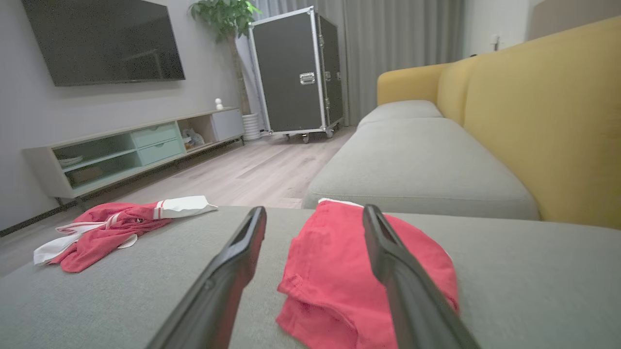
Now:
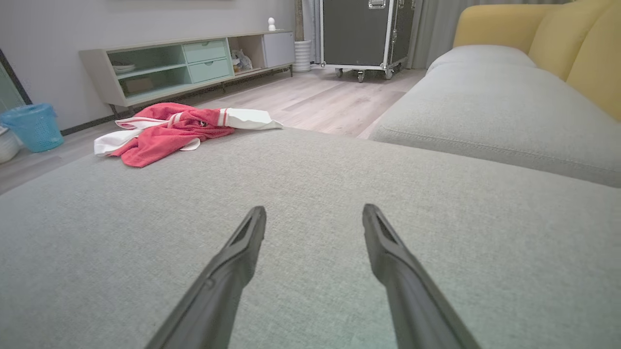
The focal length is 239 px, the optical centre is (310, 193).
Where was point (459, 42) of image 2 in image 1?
[381, 101]
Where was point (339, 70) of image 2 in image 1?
[286, 135]
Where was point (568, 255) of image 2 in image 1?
hidden
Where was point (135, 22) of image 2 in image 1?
[82, 117]
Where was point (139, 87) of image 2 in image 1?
[88, 176]
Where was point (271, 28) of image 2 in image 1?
[219, 107]
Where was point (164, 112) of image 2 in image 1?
[103, 213]
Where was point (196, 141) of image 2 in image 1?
[133, 237]
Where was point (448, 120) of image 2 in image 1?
[359, 180]
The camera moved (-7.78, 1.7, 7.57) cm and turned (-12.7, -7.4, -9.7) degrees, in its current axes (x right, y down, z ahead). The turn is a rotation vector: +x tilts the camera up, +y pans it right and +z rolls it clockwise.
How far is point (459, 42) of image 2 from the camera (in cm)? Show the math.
Same point in image 1: (381, 101)
Lens distortion: small
Without the rotation = (381, 101) rotated by (12.7, 7.4, 9.7) degrees = (450, 45)
Shift in x = 450 − 459 = -9 px, too small to triangulate
Estimated depth ≈ 219.3 cm
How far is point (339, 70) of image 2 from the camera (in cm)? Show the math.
Same point in image 1: (286, 135)
Lens distortion: small
Without the rotation = (286, 135) rotated by (12.7, 7.4, 9.7) degrees = (332, 74)
Shift in x = 332 − 339 = -7 px, too small to triangulate
Estimated depth ≈ 283.2 cm
